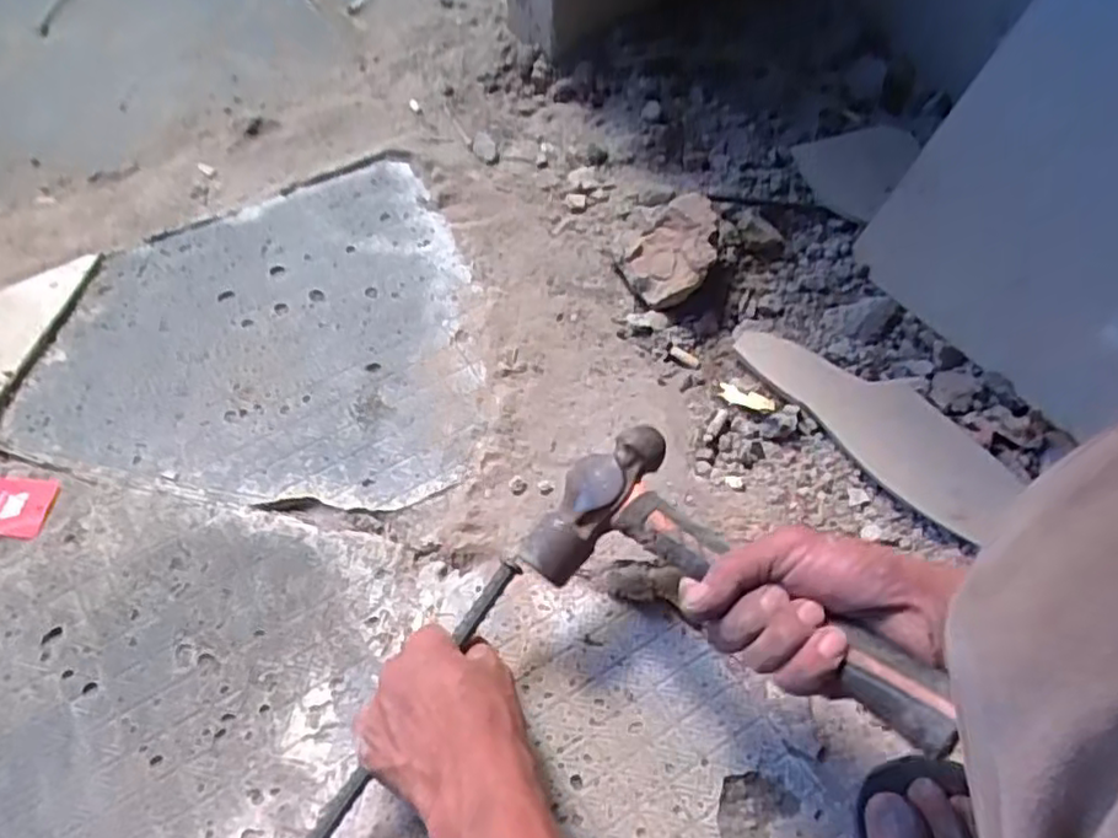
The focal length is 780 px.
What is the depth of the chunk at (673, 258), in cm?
69.7
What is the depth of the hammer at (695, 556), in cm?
43.1
